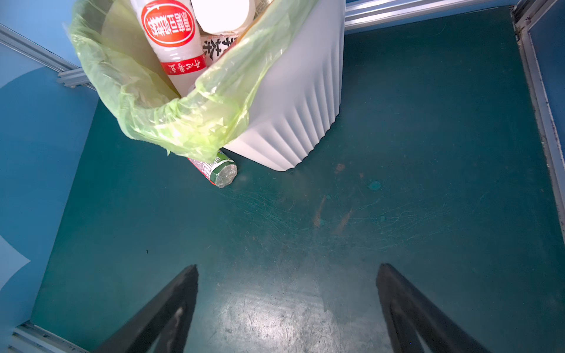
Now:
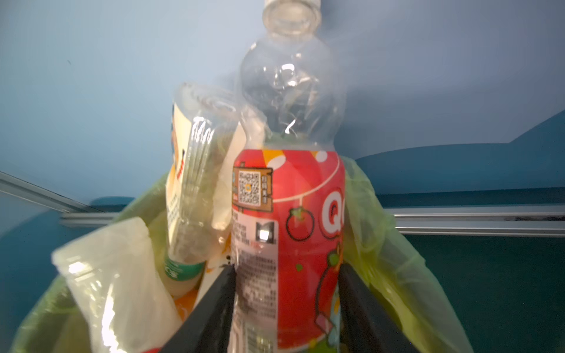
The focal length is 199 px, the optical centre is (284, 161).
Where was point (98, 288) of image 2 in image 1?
out of view
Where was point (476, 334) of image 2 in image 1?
[409, 96]
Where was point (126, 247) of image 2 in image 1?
out of view
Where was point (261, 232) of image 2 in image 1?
out of view
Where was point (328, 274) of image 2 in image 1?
moved
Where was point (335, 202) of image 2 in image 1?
out of view
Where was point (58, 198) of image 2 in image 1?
[51, 52]
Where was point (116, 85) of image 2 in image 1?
out of view
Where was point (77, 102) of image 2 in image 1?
out of view
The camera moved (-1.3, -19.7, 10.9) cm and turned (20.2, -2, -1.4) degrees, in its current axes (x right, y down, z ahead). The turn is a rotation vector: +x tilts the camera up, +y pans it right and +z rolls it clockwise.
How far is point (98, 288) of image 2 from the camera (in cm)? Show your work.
In image 1: out of view, so can't triangulate
Estimated depth ~ 14.6 cm
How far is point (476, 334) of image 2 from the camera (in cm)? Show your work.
In image 1: (409, 96)
Lens distortion: small, but non-square pixels can throw off triangulation
Estimated depth ~ 27.4 cm
